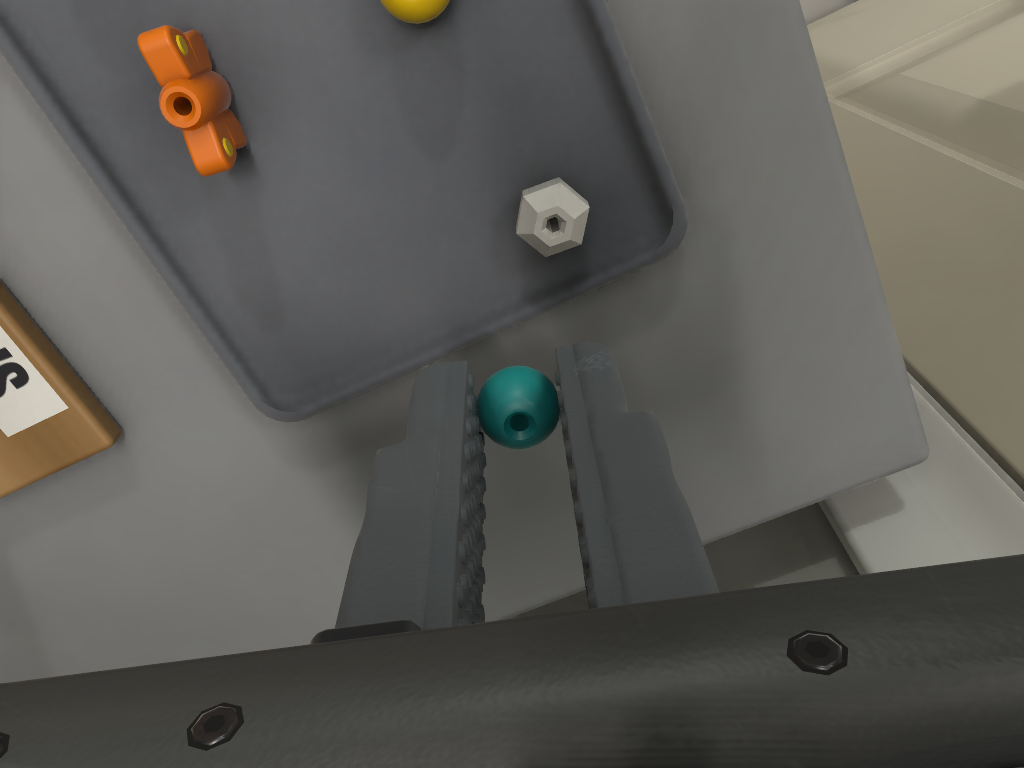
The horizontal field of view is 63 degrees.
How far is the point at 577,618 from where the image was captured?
75mm

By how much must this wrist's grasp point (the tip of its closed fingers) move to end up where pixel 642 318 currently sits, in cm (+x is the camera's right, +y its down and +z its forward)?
(3.3, -2.0, 5.3)

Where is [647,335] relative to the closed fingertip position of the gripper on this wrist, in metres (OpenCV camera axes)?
(0.034, -0.015, 0.055)

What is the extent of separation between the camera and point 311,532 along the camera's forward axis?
247 millimetres

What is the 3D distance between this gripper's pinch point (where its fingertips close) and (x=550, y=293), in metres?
0.05

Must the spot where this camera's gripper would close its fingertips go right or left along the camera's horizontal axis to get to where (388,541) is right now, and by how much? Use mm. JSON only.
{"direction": "left", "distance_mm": 18}

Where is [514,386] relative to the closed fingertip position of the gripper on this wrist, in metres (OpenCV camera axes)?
(-0.001, -0.002, -0.012)

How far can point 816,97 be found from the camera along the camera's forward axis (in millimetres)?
192

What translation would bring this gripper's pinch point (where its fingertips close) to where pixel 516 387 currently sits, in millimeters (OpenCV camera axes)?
(0, -2, -12)

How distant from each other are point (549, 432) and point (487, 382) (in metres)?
0.01

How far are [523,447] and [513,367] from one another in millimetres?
15

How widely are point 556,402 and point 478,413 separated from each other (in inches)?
0.58

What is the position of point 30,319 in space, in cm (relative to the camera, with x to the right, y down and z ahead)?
(-12.3, -1.6, 21.3)

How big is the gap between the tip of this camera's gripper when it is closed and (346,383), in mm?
69

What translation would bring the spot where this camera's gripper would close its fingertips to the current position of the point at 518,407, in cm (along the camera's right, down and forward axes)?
(0.0, 0.2, -1.3)

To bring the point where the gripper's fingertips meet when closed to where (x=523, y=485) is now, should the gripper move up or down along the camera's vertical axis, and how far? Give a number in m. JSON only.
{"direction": "down", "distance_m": 0.027}

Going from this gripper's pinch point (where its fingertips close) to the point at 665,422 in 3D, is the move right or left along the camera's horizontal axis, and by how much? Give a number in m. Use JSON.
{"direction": "right", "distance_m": 0.041}

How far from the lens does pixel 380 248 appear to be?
20.3cm

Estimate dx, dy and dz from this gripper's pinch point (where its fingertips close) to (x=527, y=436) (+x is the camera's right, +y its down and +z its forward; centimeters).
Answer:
(0.2, 0.7, -1.0)

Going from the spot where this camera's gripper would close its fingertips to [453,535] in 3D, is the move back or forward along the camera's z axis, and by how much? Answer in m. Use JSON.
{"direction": "back", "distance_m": 0.053}
